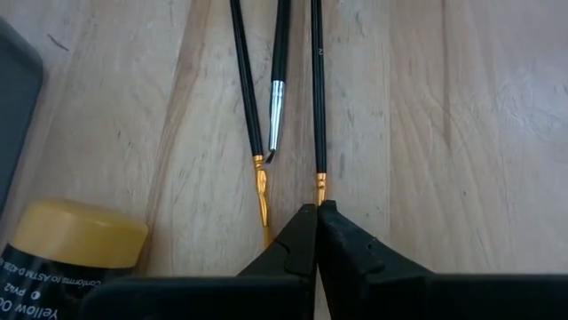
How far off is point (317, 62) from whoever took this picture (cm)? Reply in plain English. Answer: The estimated depth of point (317, 62) from the camera is 10.8 cm.
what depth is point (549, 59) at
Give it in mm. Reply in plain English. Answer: Point (549, 59) lies at roughly 108 mm from the camera.
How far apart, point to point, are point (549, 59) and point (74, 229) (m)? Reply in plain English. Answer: The vector from point (549, 59) to point (74, 229) has a length of 0.171 m.
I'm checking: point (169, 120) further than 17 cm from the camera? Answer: No
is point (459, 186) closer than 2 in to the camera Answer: No
